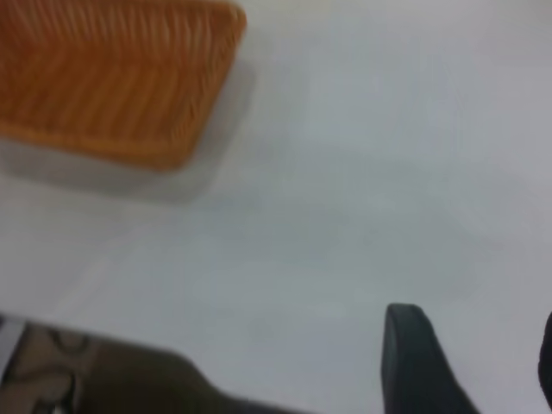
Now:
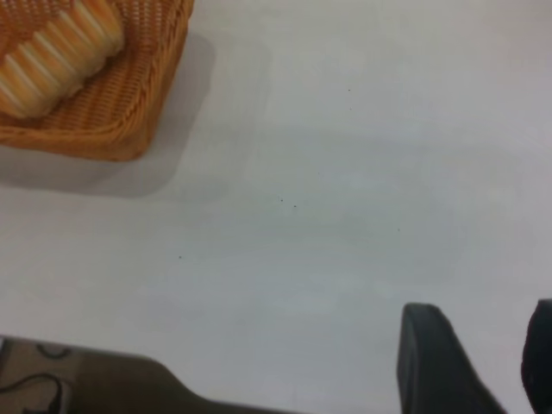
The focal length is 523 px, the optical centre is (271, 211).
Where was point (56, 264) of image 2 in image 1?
[96, 259]
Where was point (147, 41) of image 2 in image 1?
[195, 63]
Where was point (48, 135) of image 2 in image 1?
[103, 142]
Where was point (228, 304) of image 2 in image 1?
[249, 311]
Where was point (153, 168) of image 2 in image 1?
[191, 179]
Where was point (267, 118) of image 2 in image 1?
[300, 142]
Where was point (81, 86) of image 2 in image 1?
[133, 99]
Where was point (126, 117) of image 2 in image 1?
[174, 132]
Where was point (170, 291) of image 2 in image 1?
[197, 294]
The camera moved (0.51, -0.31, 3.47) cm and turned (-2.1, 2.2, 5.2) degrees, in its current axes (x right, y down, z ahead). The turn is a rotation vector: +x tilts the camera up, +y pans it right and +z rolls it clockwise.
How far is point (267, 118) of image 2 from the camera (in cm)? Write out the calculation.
Same point in image 1: (300, 142)
Lens distortion: small
With the camera's turn undone = (300, 142) rotated by (2.1, -2.2, -5.2) degrees = (273, 121)
Disparity in x = 273 - 267 = 6 px, too small to triangulate
Depth by eye ≈ 50.4 cm
